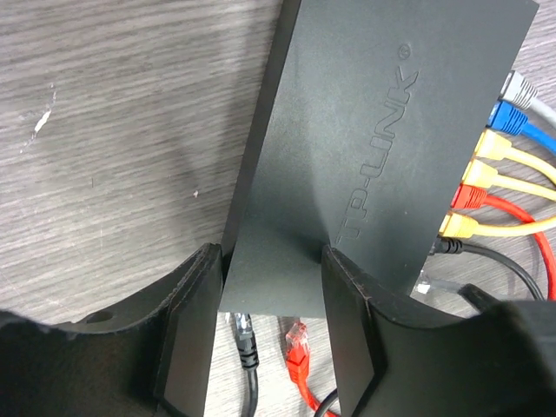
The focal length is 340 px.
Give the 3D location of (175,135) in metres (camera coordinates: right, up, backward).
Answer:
(-0.043, 0.031, -0.140)

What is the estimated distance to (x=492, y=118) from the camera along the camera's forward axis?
161mm

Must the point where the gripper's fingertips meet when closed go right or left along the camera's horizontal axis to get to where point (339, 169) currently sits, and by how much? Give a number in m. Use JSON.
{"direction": "right", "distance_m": 0.028}

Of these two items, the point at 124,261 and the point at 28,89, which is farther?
the point at 124,261

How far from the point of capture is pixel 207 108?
0.460ft

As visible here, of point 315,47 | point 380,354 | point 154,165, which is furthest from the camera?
point 154,165

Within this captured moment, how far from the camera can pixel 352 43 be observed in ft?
0.401

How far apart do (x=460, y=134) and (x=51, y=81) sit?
0.165 meters

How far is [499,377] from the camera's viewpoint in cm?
3.9

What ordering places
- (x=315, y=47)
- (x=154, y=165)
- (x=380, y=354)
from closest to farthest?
1. (x=380, y=354)
2. (x=315, y=47)
3. (x=154, y=165)

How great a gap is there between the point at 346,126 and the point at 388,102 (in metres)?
0.020

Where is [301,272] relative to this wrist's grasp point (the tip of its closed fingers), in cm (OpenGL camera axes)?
(1.3, -0.9, -0.1)

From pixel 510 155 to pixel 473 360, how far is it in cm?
18.1

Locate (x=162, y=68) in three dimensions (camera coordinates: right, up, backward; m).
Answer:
(-0.045, 0.055, -0.130)

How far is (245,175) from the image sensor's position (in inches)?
5.59

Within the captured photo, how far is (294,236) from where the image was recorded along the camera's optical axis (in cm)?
14.3

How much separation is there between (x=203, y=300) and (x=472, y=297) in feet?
0.449

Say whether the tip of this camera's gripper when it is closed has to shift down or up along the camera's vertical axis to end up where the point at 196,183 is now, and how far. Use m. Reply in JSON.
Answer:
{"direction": "up", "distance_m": 0.030}

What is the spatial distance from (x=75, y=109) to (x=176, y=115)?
3.7 centimetres

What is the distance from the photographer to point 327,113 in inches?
5.07

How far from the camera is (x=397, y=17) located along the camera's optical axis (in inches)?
4.86

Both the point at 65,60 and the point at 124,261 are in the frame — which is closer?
the point at 65,60

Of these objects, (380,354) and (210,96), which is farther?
(210,96)

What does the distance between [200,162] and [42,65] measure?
0.065 metres

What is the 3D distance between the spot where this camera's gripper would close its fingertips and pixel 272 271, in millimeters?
9

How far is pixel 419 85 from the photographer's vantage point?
0.135m

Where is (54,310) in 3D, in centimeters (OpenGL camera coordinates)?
(-10.1, -4.5, -15.2)
